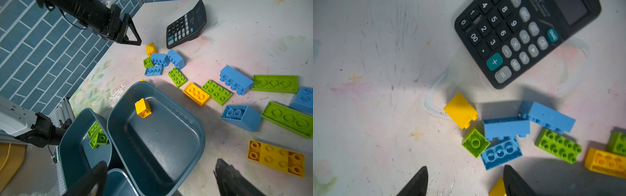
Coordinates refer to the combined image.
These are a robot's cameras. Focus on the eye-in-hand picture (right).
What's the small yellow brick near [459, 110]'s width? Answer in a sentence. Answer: The real-world width of the small yellow brick near [459, 110] is close to 39 mm.
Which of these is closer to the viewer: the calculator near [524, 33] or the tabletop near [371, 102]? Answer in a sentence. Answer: Out of the calculator near [524, 33] and the tabletop near [371, 102], closest to the camera is the calculator.
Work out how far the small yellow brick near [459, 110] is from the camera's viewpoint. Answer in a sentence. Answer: Measured from the camera, the small yellow brick near [459, 110] is 154 mm away.
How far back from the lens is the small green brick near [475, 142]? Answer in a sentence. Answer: Along the camera's viewing axis, the small green brick near [475, 142] is 172 mm out.
